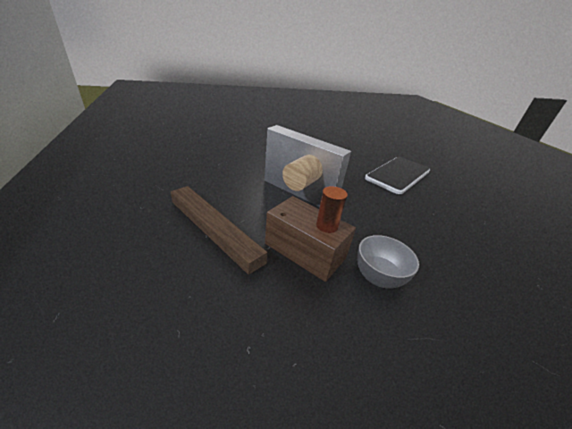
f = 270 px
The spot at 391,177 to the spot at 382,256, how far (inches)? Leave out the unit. 8.8
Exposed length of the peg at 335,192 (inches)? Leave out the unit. 1.7
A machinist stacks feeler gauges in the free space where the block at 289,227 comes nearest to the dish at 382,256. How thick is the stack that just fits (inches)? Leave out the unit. 0.4
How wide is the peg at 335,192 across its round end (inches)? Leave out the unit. 1.0
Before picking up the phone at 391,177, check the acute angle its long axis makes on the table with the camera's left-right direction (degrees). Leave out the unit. 47
